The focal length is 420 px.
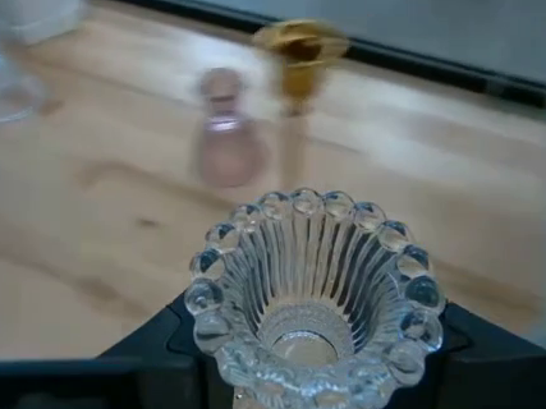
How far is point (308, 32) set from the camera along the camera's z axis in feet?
0.62

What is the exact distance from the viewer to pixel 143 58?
475mm

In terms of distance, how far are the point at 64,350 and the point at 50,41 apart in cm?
38.1

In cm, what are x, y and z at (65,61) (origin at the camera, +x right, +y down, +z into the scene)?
(-24.0, -16.5, 47.2)

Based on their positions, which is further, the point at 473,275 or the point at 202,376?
the point at 473,275

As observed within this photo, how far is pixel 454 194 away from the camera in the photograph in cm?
37.3

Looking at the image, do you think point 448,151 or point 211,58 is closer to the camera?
point 448,151

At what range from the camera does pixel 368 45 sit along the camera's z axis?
46.5cm

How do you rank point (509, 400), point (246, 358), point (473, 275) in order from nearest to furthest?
1. point (509, 400)
2. point (246, 358)
3. point (473, 275)

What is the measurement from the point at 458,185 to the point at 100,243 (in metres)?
0.32

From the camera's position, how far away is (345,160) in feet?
1.29

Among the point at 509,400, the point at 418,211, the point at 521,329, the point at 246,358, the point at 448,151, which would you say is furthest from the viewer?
the point at 448,151

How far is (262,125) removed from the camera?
0.42 metres

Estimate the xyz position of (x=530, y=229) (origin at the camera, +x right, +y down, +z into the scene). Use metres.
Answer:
(0.217, 0.021, 0.355)

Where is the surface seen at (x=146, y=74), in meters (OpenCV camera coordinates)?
(-0.141, -0.144, 0.459)

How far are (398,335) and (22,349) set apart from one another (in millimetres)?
310

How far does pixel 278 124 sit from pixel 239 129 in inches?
2.99

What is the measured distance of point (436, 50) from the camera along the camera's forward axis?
1.652 ft

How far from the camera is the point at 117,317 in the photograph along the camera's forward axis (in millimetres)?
308

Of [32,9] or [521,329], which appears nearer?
[521,329]

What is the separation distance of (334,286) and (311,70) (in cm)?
11.9

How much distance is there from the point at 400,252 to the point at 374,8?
564 mm

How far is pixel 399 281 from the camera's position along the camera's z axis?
8.2 centimetres
